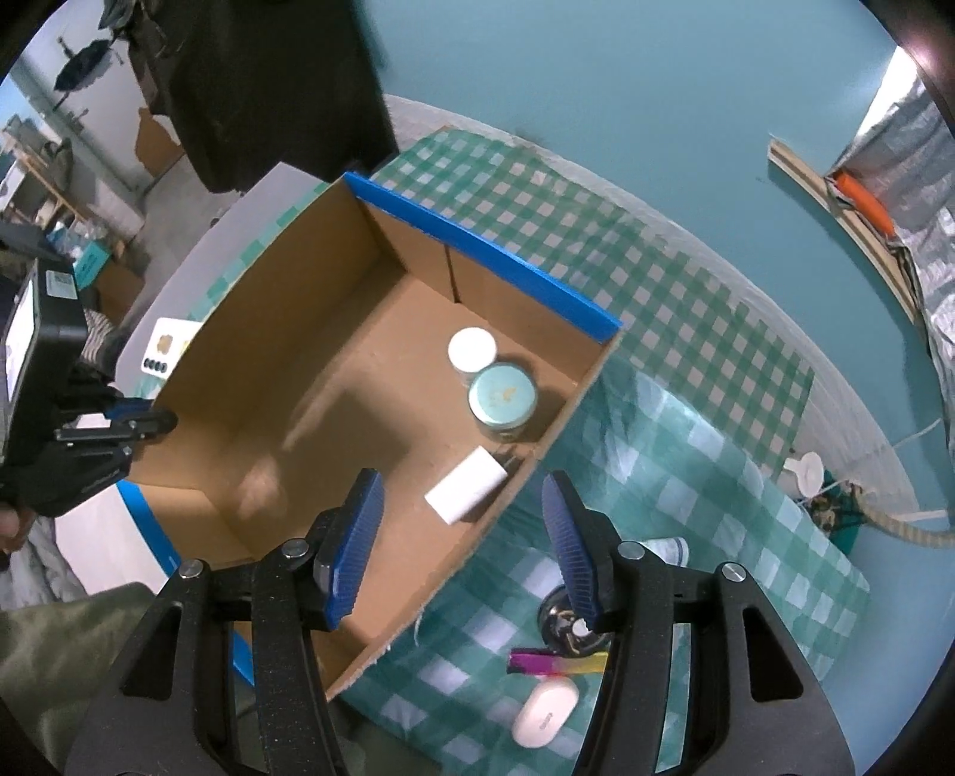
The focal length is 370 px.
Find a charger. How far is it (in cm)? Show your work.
Location: (466, 492)
Endpoints: (437, 513), (495, 460)
Span in the image = sqrt((495 - 437)^2 + (513 - 460)^2) = 79 px
Actual span ≈ 5.0 cm
Depth = focal length * actual span / span in the image = 370 * 5.0 / 79 = 23.4 cm
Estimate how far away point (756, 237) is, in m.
0.490
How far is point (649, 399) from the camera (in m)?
0.274
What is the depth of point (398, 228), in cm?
25.6
